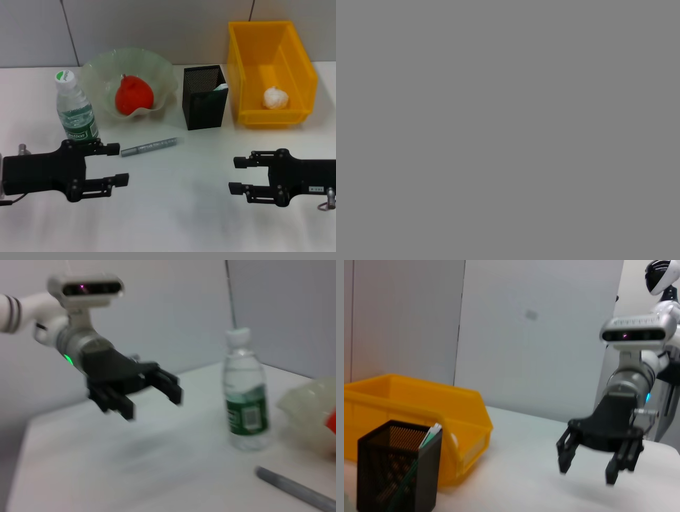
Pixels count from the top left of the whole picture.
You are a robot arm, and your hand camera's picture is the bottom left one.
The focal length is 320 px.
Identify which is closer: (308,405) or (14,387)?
(308,405)

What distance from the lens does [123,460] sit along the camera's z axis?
20.03 inches

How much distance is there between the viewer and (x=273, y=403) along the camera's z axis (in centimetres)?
60.1

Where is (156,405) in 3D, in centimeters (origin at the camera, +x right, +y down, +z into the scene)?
(-3.3, 4.2, 70.7)

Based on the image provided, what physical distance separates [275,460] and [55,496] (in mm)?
309

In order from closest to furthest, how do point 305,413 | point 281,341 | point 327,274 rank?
point 305,413 < point 327,274 < point 281,341

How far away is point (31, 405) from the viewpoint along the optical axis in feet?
2.623

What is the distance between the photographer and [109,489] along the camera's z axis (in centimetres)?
44.3

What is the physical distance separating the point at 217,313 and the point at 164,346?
0.174 metres

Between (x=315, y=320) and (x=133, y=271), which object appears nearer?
(x=315, y=320)

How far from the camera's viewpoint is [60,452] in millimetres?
585

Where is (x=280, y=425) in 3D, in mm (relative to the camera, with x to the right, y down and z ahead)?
(176, 63, 519)

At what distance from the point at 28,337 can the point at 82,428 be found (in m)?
0.267

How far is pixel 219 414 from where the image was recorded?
0.600 m

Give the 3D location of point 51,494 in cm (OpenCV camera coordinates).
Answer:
(-17.2, 15.4, 46.0)

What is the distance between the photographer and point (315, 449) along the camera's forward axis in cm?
43.8

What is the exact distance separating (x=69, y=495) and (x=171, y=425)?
22.0 cm

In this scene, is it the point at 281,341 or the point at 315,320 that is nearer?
the point at 315,320

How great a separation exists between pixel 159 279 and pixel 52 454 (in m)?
0.494

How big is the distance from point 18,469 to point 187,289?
578 millimetres

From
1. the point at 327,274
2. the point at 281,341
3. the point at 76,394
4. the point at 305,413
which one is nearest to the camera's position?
the point at 305,413

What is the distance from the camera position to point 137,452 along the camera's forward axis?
52.6 cm

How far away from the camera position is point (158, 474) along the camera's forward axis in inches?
17.91
